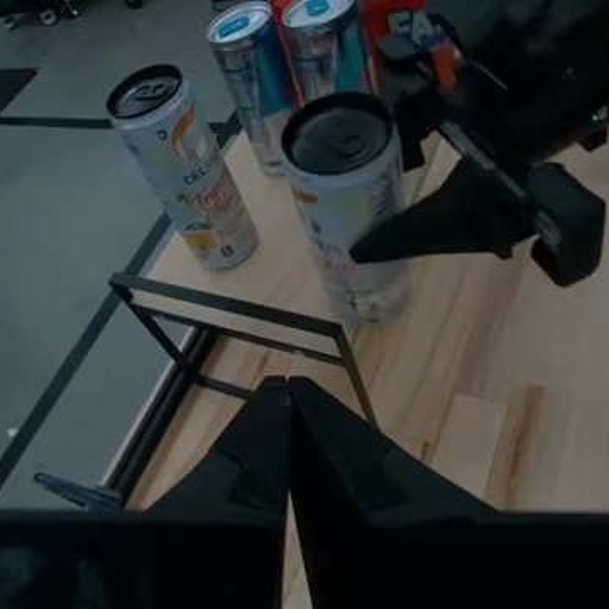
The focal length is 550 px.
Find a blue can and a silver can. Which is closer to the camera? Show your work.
Blue can: pixel (329, 53), depth ≈ 37.5 cm
Silver can: pixel (159, 126), depth ≈ 34.0 cm
Depths: 34.0 < 37.5
Answer: silver can
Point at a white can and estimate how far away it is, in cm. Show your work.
Pixel: (340, 136)
Edge pixels: (299, 214), (404, 203)
Apparent span = √((404 - 299)² + (214 - 203)²) = 106 px
Real span ≈ 5.4 cm
Distance from the camera = focal length · real span / apparent span = 550 · 5.4 / 106 = 28.0 cm
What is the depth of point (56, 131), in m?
2.769
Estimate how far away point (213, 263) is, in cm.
44.0
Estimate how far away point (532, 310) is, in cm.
49.8
